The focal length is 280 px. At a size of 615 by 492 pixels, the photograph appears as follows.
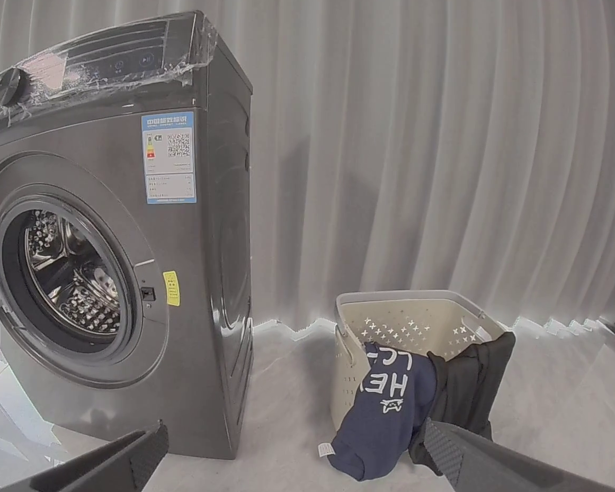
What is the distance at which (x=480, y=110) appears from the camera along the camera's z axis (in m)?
0.853

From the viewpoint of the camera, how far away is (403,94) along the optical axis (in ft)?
2.636

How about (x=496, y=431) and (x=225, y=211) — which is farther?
(x=496, y=431)

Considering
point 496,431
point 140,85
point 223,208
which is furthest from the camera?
point 496,431

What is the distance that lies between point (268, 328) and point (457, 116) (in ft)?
3.504

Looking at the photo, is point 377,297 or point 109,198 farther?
point 377,297

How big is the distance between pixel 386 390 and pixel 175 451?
0.534 m

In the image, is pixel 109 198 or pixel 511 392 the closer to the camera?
pixel 109 198

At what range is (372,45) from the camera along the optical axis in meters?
0.782

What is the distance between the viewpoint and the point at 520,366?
36.80 inches

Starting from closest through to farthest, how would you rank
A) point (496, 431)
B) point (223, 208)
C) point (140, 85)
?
point (140, 85)
point (223, 208)
point (496, 431)

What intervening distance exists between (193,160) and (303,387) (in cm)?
76.0

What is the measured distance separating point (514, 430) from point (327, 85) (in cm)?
122.9

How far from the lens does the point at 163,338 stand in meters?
0.401

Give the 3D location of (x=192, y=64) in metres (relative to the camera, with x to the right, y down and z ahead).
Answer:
(-0.128, -0.214, 0.278)

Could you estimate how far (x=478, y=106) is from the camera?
855 mm

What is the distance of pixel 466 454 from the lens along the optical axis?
0.065 meters

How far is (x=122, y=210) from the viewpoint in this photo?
0.335 m

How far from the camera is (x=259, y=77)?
790 mm

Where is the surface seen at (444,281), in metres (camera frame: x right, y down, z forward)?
(0.564, 0.132, 1.062)

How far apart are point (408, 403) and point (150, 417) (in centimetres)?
53.3

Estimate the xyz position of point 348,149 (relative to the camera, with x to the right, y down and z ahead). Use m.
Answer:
(0.141, -0.335, 0.936)

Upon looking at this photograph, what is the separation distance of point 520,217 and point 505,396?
0.678 meters
